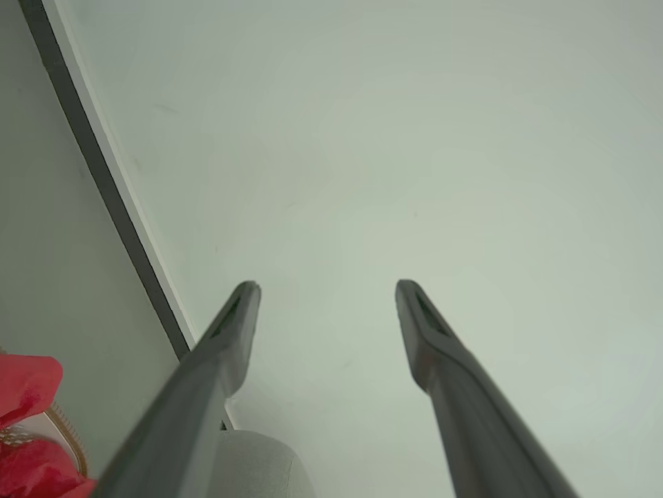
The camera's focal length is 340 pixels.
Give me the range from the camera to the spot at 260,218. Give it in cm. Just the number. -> 67.5
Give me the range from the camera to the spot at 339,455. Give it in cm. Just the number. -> 99.3
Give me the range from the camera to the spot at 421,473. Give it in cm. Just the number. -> 101.4
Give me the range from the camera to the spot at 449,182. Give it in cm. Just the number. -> 63.4
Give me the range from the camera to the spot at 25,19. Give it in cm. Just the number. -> 52.4
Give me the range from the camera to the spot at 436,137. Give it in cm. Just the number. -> 60.1
